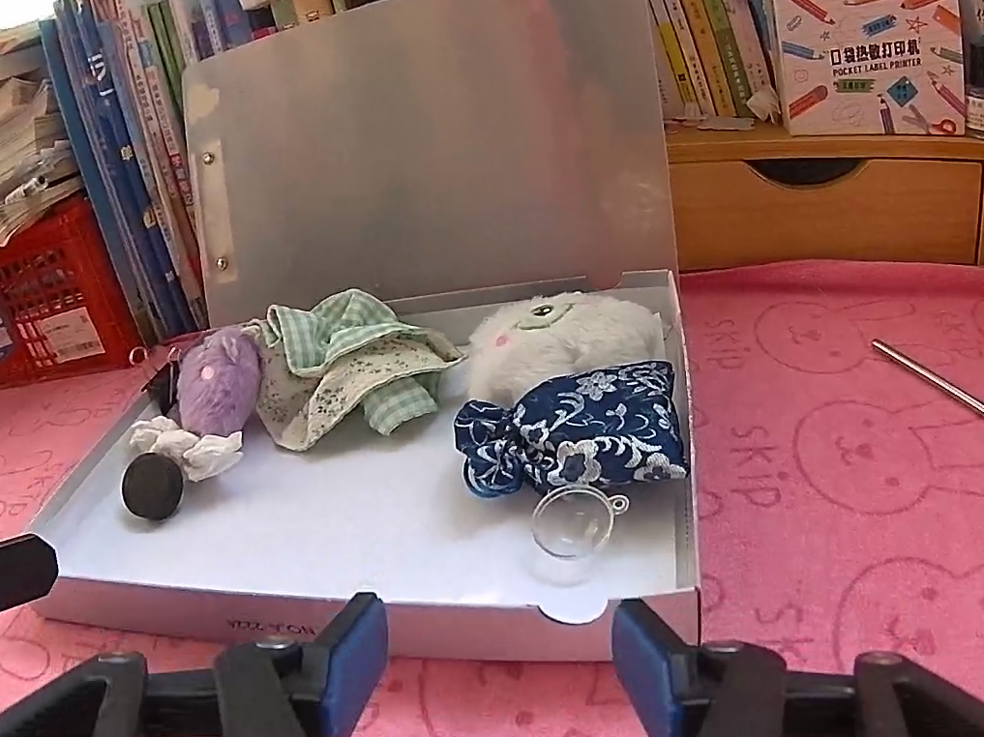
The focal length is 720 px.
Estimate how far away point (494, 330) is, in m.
0.349
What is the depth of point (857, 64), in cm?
34.4
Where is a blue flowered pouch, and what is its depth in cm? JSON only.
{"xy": [603, 427], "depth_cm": 27.2}
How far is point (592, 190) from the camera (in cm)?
38.7
